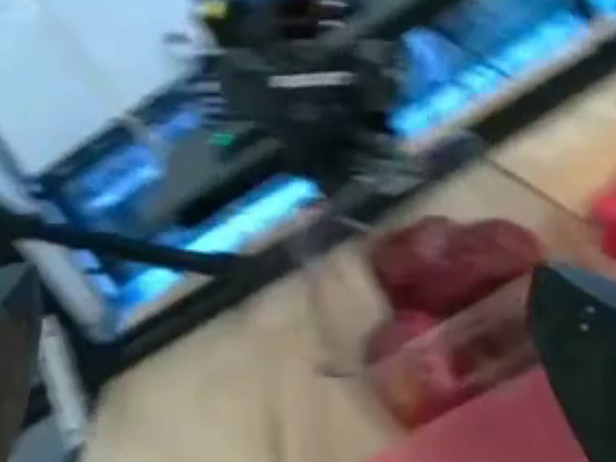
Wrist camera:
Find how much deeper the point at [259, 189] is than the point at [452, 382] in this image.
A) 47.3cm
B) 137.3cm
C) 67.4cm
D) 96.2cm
C) 67.4cm
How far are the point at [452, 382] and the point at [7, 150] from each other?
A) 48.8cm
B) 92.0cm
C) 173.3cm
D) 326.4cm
D) 326.4cm
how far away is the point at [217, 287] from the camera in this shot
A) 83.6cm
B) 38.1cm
A) 83.6cm
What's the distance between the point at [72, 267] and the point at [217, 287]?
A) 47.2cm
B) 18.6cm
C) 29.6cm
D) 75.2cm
B) 18.6cm
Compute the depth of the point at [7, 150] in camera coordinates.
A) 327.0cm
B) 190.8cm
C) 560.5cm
A) 327.0cm
